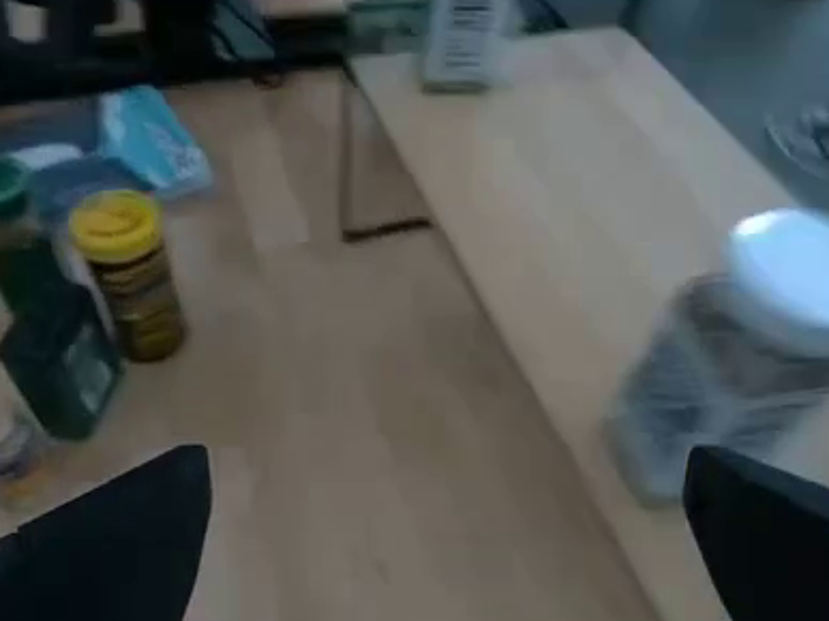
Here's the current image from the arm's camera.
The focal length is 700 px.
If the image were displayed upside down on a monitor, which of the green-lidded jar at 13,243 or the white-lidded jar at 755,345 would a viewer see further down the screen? the green-lidded jar
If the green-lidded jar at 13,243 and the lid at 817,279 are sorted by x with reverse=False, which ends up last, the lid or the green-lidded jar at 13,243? the lid
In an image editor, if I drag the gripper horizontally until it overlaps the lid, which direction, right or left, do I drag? right
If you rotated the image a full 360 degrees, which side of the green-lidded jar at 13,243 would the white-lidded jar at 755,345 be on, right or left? right
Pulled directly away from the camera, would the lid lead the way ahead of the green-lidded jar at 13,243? no
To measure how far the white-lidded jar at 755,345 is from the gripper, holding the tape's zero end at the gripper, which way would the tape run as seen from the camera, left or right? right
